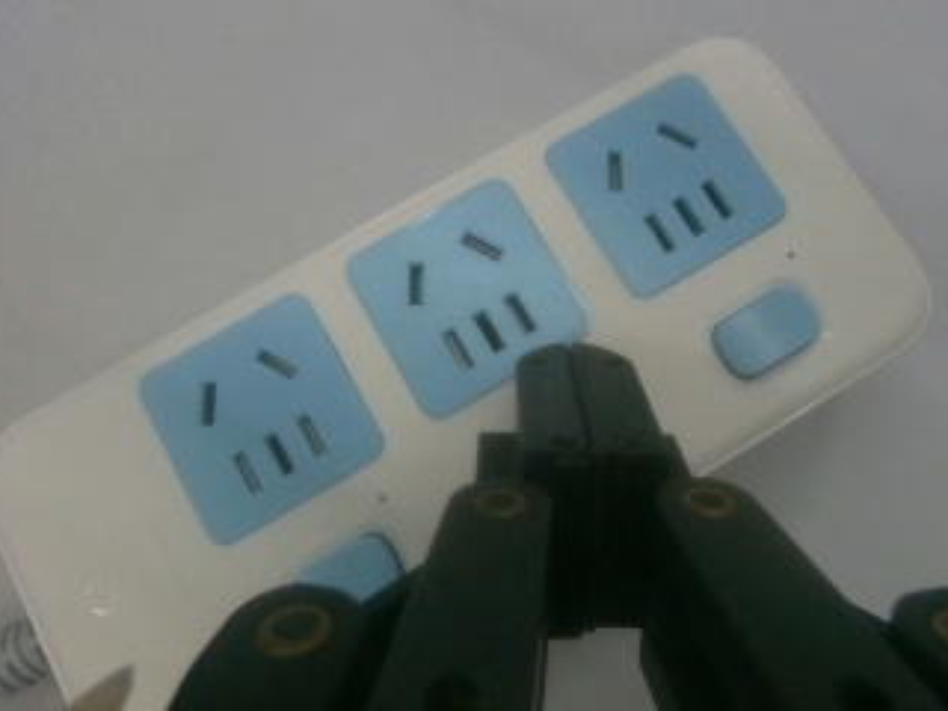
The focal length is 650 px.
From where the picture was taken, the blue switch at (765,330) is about 111 mm away.
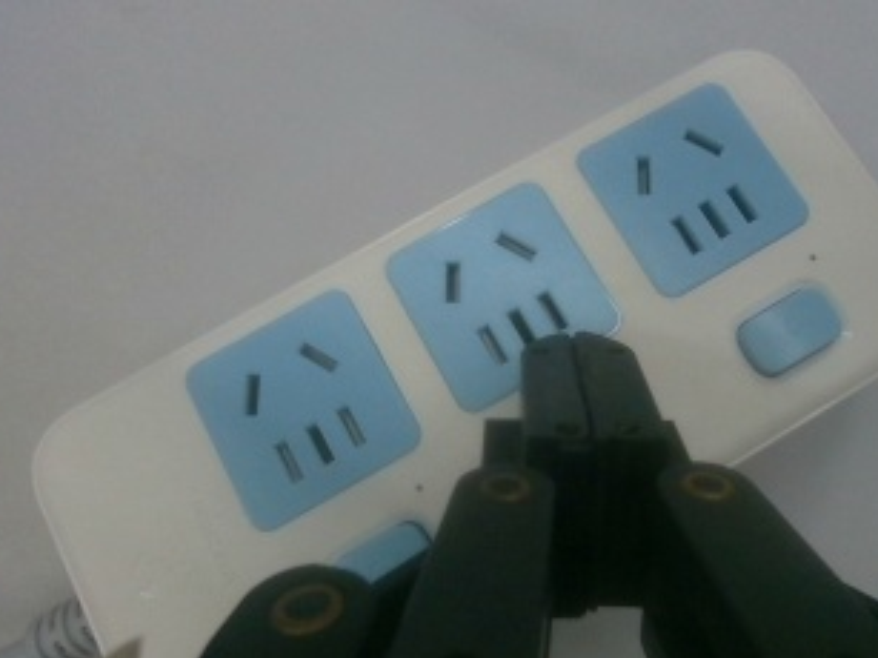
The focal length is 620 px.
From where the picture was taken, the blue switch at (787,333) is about 112 mm away.
